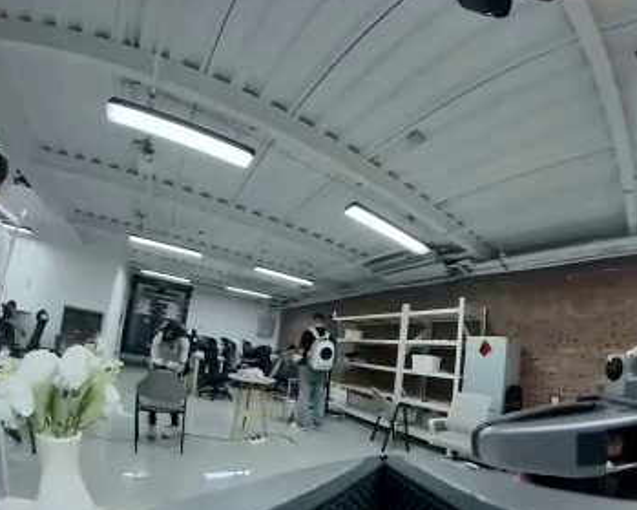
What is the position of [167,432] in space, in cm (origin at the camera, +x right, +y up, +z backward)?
(-178.6, -183.1, -254.3)

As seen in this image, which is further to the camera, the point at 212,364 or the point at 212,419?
the point at 212,364

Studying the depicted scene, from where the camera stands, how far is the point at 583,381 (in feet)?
6.379

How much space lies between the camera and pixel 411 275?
4514mm

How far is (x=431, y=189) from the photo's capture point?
2818 mm

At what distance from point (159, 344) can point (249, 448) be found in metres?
1.449

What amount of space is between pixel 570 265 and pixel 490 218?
4.142 ft

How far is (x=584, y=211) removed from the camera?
2.203 m

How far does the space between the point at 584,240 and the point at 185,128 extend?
436.2 centimetres

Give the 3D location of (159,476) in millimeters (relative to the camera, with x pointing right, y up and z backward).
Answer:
(-1385, -1642, -1664)

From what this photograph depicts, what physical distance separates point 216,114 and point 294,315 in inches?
175.79

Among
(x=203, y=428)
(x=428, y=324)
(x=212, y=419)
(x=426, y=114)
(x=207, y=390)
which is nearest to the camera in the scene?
(x=426, y=114)

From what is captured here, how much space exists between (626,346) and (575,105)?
2.548 m

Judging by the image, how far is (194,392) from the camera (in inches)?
184.37

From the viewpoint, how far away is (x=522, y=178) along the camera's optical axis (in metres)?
2.212

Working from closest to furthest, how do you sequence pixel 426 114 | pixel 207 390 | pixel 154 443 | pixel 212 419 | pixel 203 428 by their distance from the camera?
pixel 426 114, pixel 154 443, pixel 203 428, pixel 212 419, pixel 207 390

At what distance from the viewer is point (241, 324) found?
5.908 m

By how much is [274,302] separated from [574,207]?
5.675 metres

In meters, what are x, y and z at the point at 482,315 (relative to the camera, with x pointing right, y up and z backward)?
(2.318, -0.784, -3.363)

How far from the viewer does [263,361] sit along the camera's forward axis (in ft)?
17.290

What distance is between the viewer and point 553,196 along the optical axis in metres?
2.238

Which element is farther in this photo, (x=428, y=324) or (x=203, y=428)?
(x=428, y=324)

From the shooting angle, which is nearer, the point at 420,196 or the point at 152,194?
the point at 420,196
